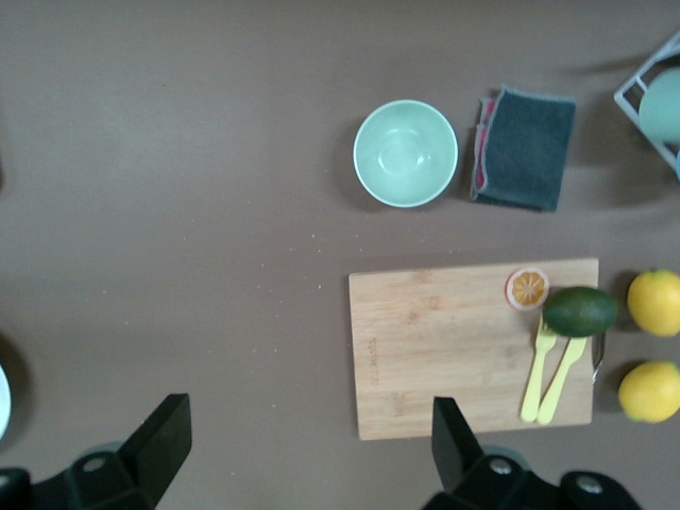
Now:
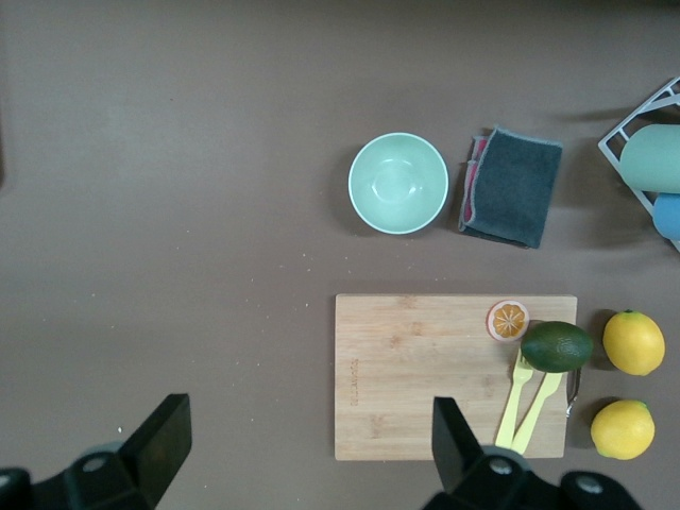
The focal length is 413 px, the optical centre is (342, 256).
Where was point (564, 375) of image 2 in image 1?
[589, 340]
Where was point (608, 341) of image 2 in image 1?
[633, 303]
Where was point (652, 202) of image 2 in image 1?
[675, 155]
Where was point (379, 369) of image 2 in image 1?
[398, 346]
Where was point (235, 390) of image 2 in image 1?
[254, 377]
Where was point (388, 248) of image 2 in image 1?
[399, 222]
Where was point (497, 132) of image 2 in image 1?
[506, 92]
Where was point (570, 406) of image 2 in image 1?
[595, 371]
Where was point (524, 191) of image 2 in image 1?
[537, 153]
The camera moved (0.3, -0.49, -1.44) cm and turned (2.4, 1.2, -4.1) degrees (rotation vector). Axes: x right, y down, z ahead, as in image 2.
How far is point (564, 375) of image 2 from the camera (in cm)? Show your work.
Same point in image 1: (589, 340)
Lens distortion: small
Without the rotation = (589, 340) rotated by (-2.4, -1.2, 4.1) degrees = (573, 374)
Shift in x = 573 - 564 = 9 px, too small to triangulate
Estimated depth: about 57.4 cm
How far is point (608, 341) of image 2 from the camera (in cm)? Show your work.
Same point in image 1: (633, 303)
Lens distortion: small
Without the rotation = (633, 303) rotated by (-2.4, -1.2, 4.1) degrees = (617, 340)
Shift in x = 617 - 608 = 9 px, too small to triangulate
Estimated depth: about 55.4 cm
